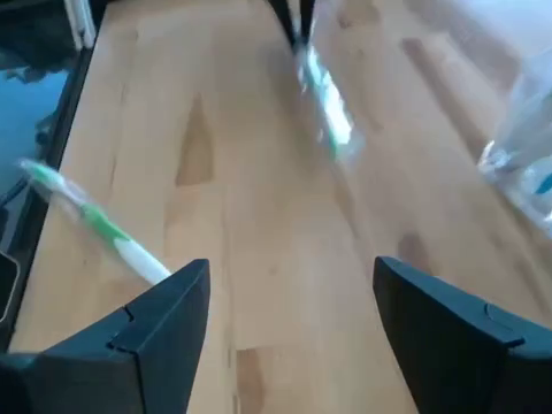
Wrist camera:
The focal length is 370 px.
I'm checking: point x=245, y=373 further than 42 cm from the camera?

no

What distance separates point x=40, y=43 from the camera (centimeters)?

48.4 cm

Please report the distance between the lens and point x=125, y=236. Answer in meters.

0.243 m

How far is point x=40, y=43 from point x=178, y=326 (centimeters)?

56.3 cm

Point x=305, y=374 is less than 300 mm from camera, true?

yes

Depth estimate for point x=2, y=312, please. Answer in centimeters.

21.4 cm

